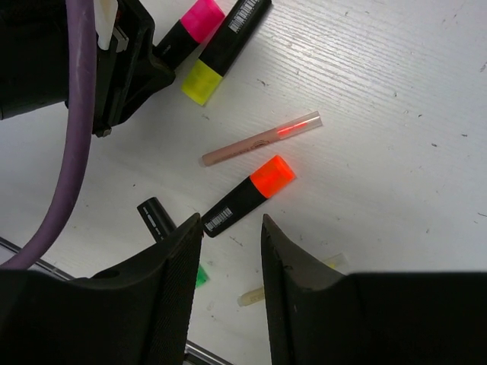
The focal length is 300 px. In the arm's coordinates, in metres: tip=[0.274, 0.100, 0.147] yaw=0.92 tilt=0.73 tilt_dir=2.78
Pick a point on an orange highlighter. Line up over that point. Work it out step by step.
Orange highlighter: pixel (275, 175)
Going straight down, the gripper lands at: (271, 180)
Error right in the picture ≈ 0.004 m
Error up in the picture ≈ 0.005 m
Picture right, in the arm's axes = (cos(yaw), sin(yaw)) = (cos(0.92), sin(0.92)) = (0.606, 0.796)
Picture up, in the arm's axes = (-sin(yaw), cos(yaw)) = (-0.796, 0.606)
Move = error right · picture right + error up · picture up = 0.004 · (0.606, 0.796) + 0.005 · (-0.796, 0.606) = (-0.002, 0.006) m
Target = tip + move = (0.274, 0.100) + (-0.002, 0.006) = (0.272, 0.106) m
Length of the move = √((-0.002)² + 0.006²) = 0.006 m
Lined up to begin with (within 0.02 m)? 0.006 < 0.02, so yes
